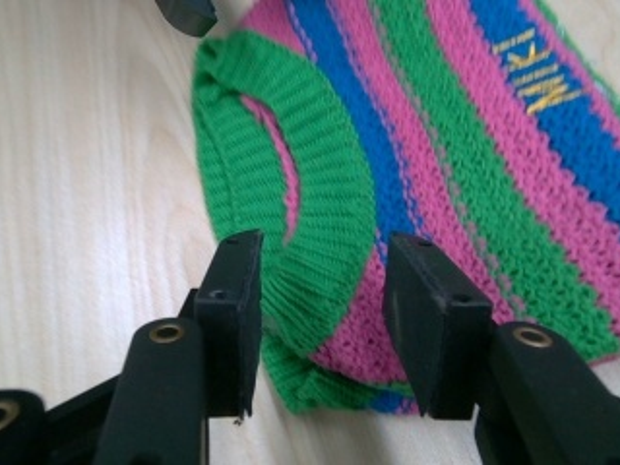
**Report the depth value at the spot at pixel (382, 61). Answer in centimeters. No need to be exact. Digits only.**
15

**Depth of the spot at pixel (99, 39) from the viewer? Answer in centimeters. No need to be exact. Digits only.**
18

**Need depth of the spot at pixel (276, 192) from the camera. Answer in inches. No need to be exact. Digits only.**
6

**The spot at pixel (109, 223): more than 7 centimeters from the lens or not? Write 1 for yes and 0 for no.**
1

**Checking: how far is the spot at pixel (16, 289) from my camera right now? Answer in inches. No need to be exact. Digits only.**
5

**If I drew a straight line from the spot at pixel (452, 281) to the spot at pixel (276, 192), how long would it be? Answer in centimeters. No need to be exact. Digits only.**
8

